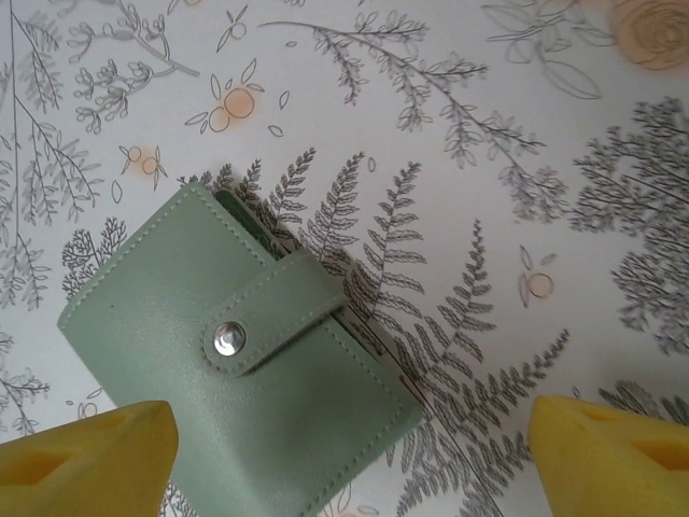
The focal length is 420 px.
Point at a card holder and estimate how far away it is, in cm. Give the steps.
Location: (239, 372)
Endpoints: (139, 229), (337, 490)
Size in pixels = sqrt((337 - 139)**2 + (490 - 229)**2) = 328 px
True size ~ 10.3 cm
Depth = focal length * true size / size in pixels = 420 * 10.3 / 328 = 13.2 cm
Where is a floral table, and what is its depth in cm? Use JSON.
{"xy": [484, 129], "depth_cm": 14.0}
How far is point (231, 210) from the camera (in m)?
0.15
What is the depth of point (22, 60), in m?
0.18
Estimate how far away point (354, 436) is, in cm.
12.1
